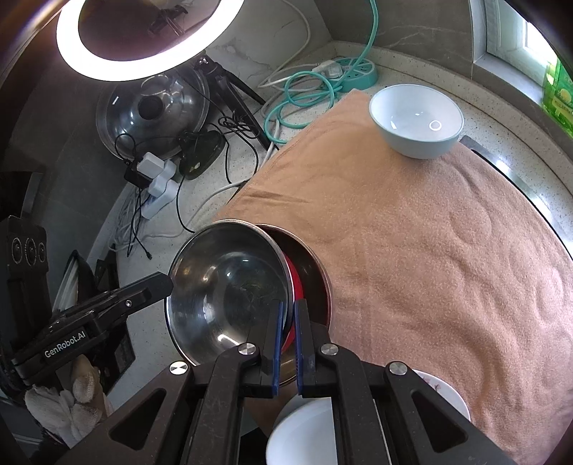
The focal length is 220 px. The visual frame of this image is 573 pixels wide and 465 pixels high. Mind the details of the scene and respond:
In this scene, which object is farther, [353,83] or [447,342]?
[353,83]

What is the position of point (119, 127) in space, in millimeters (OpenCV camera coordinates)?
(-416, -298, 363)

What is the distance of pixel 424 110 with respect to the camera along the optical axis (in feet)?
0.628

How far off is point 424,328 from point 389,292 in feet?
0.169

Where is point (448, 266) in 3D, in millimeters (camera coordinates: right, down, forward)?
(156, 18, 173)

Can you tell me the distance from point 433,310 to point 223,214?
0.293 meters

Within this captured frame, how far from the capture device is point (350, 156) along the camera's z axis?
0.833 ft

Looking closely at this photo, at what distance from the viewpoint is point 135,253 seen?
1.540ft

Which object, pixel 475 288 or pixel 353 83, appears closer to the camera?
pixel 475 288

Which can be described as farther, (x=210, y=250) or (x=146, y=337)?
(x=146, y=337)

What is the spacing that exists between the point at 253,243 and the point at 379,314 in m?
0.135

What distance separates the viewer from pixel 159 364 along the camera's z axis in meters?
0.335

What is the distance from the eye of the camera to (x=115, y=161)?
48.5cm

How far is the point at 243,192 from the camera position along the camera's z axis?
0.309 m

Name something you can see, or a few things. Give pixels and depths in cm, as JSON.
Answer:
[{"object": "towel", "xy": [429, 250], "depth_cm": 18.5}]

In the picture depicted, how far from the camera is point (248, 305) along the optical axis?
169mm

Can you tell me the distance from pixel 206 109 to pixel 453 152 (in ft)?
1.795

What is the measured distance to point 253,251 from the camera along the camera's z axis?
166 millimetres
